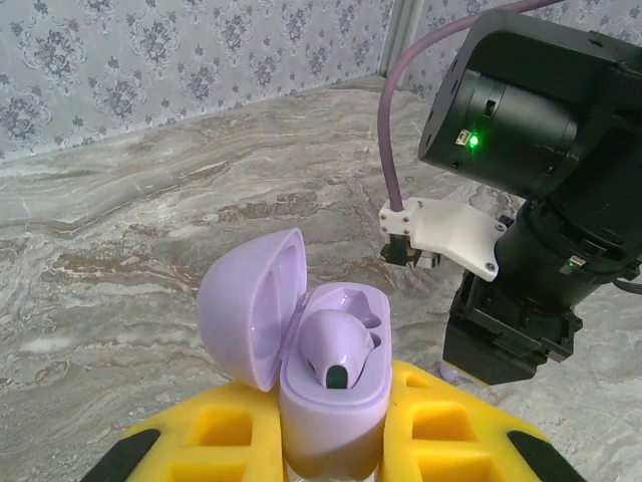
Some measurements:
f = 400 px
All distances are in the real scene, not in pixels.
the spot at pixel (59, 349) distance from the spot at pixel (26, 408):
45 millimeters
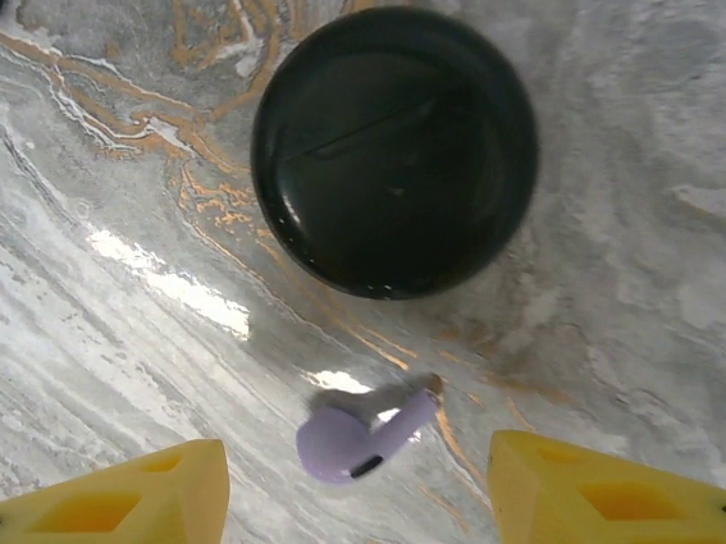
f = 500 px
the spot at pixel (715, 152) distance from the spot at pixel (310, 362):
90 millimeters
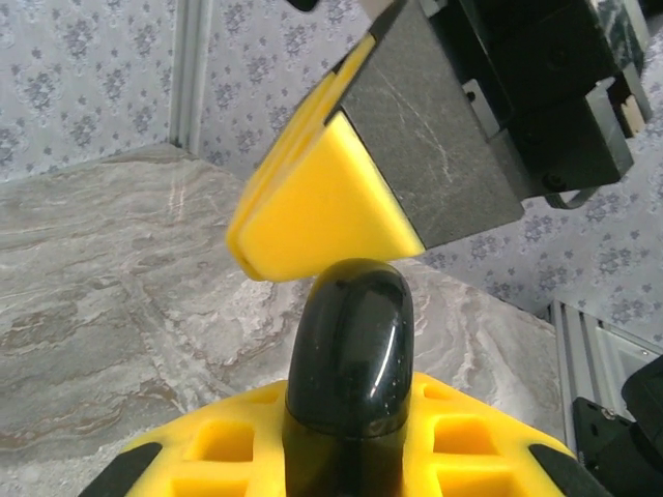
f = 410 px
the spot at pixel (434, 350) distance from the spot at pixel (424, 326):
39 millimeters
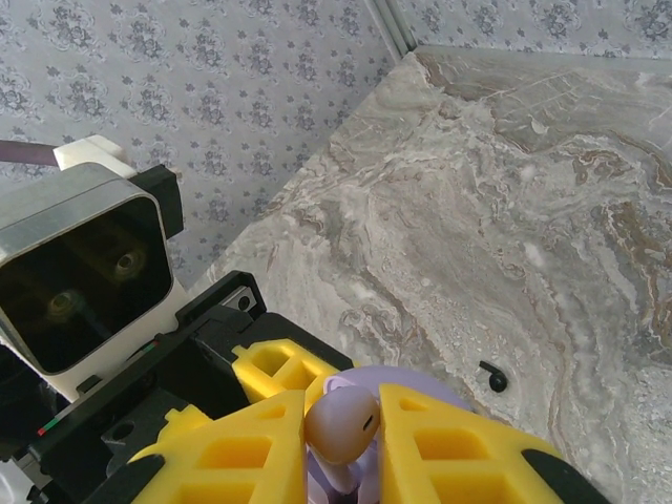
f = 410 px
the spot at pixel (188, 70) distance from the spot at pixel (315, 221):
297 millimeters
